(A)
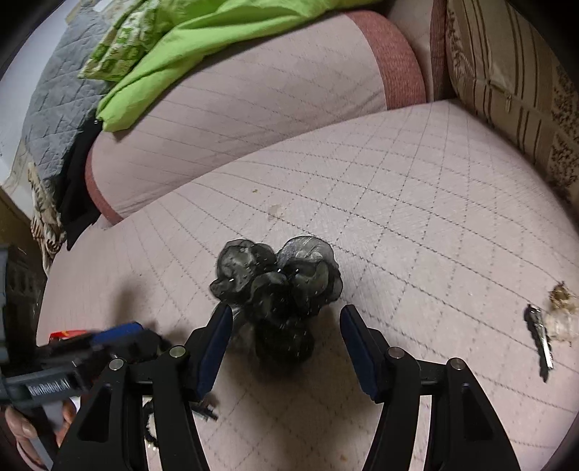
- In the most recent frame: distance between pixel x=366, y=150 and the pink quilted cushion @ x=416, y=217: 11.8cm
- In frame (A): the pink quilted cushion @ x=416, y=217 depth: 16.8cm
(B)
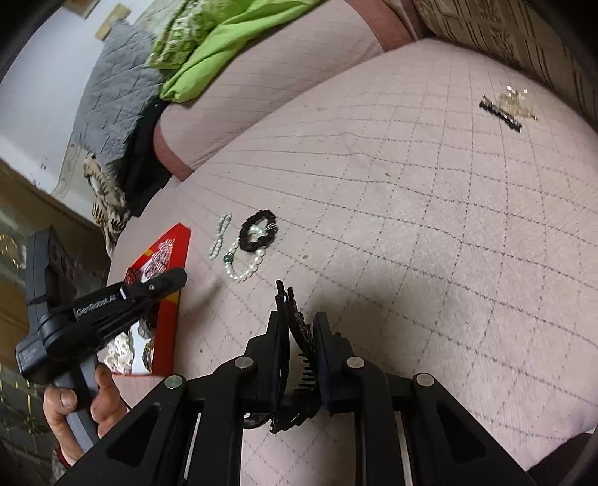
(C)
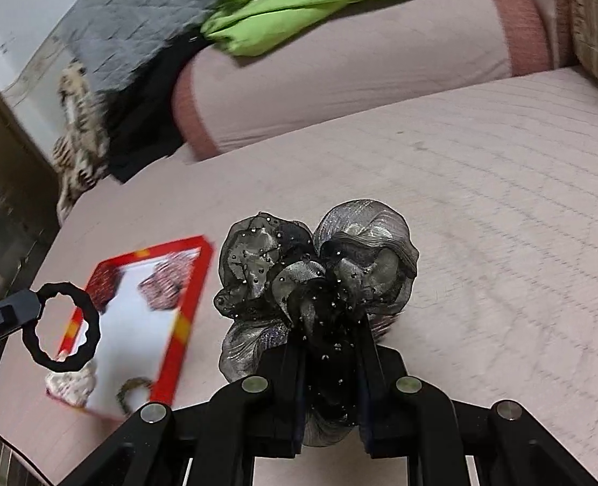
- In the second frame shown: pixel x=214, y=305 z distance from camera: 25.9cm
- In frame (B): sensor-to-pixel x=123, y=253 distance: 67.5cm
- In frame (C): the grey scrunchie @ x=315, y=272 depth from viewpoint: 10.6cm
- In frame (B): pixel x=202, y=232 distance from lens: 35.9cm
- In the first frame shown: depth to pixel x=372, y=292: 15.0cm
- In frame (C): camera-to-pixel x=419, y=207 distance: 34.7cm
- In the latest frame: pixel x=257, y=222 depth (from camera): 13.1cm
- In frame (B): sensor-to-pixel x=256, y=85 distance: 42.7cm
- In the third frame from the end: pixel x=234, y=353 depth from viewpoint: 16.3cm
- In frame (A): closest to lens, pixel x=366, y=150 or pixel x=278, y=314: pixel x=278, y=314
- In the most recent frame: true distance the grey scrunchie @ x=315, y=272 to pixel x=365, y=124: 46.3cm
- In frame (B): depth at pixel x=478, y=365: 9.3cm
